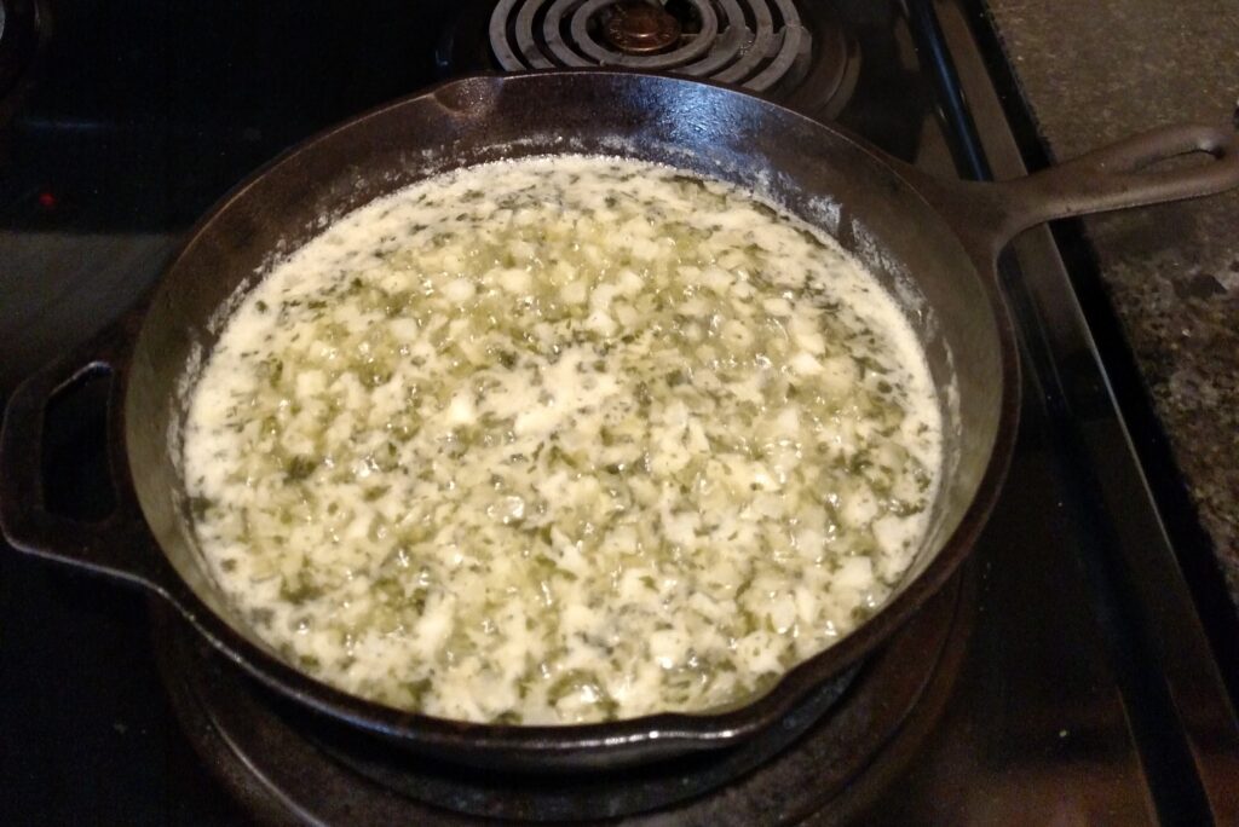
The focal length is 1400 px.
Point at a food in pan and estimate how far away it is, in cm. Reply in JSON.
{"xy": [562, 447], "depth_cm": 48.0}
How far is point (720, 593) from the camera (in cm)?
44.5
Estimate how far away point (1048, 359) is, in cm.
52.7
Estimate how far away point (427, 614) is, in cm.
44.1
